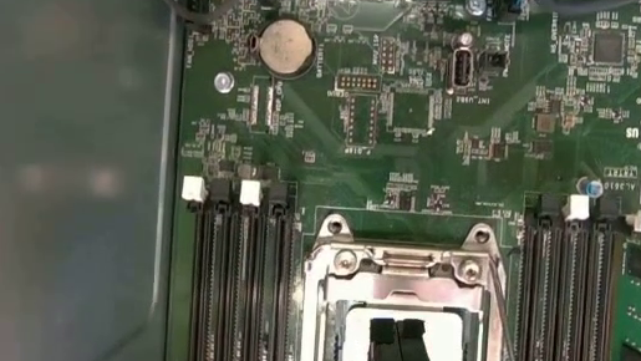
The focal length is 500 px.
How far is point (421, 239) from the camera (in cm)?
18.8
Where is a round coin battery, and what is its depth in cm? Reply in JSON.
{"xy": [286, 45], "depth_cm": 18.3}
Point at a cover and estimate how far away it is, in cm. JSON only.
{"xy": [398, 262], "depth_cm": 18.3}
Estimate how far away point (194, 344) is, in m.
0.187
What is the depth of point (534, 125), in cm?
18.8
